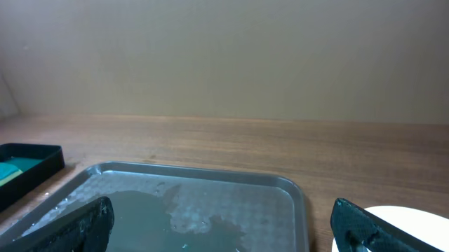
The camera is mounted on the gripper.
which way to nudge the arm for the tray seen at (183, 206), left or right
Answer: left
If we only count the gripper's forward direction, how far is the tray seen at (183, 206) from the fingertips, in mm?
Answer: 192 millimetres
